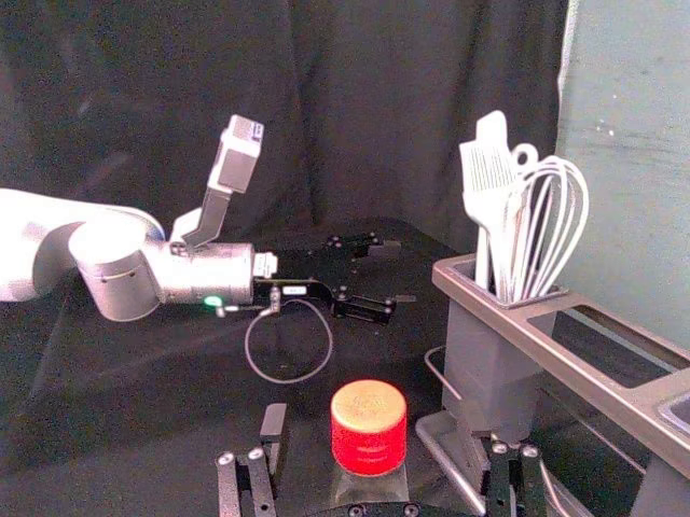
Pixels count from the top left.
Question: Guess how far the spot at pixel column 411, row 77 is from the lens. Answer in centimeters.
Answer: It's 80.5 centimeters away.

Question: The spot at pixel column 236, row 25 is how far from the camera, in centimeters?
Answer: 69.8 centimeters.

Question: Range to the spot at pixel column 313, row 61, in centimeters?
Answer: It's about 76.0 centimeters away.

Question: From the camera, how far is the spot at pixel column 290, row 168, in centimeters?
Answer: I'd say 82.2 centimeters.

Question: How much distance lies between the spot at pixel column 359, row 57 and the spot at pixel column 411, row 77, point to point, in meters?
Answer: It comes to 0.107 meters.

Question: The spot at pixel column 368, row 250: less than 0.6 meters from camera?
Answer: yes

